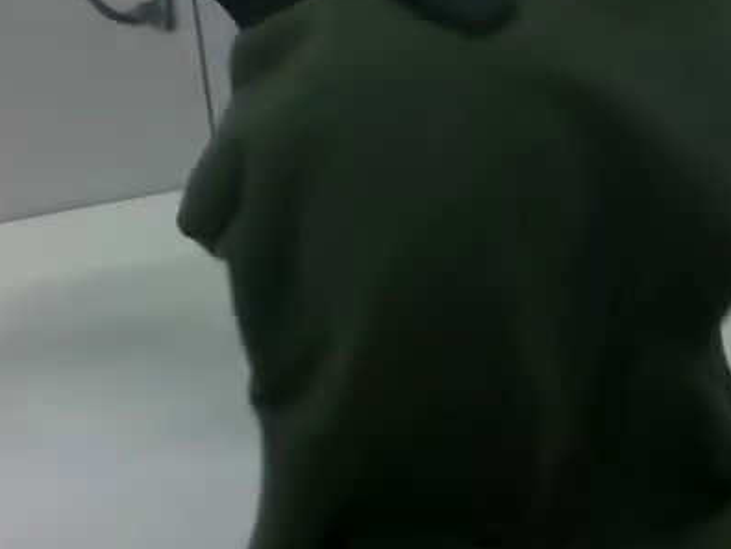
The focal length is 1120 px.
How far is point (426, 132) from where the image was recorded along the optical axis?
0.319m

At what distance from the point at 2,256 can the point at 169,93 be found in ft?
0.541

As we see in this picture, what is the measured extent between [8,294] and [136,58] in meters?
0.205

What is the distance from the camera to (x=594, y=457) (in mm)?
375

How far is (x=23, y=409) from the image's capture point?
504mm

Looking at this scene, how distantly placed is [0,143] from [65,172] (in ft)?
0.150

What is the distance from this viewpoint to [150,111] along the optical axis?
30.37 inches

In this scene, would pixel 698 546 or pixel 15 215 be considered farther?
pixel 15 215

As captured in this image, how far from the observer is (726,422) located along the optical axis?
1.315 ft

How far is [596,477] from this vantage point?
378 millimetres

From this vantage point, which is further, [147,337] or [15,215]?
[15,215]

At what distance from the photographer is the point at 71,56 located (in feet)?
2.432

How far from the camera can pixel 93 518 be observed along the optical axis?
418 mm

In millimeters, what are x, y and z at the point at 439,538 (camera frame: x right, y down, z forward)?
(24, 87, 368)

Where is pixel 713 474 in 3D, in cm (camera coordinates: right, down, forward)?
(12.2, 7.0, 39.5)

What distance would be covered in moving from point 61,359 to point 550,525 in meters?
0.281

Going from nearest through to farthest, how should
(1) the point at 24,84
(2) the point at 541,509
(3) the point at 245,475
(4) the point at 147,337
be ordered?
(2) the point at 541,509, (3) the point at 245,475, (4) the point at 147,337, (1) the point at 24,84

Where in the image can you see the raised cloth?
(500, 267)
